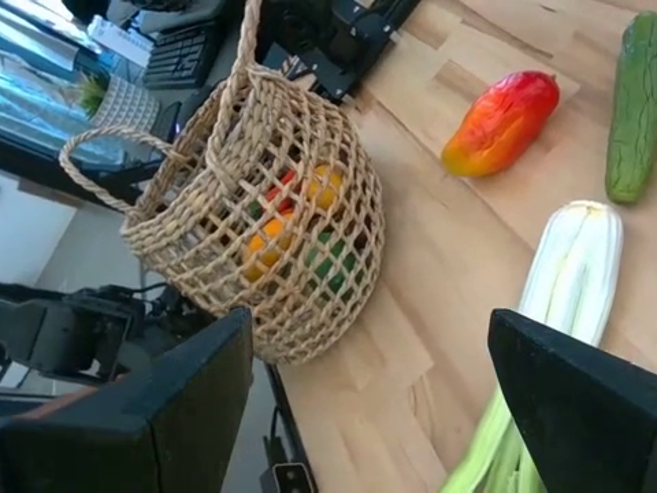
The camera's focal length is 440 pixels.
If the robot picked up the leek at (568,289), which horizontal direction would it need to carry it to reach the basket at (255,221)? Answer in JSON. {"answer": "left"}
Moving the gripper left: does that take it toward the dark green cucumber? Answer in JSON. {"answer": false}
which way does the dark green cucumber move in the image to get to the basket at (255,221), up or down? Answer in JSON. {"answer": "down"}
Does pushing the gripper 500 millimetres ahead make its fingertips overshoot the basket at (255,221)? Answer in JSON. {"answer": true}
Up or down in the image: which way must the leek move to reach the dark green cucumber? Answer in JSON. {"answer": "up"}
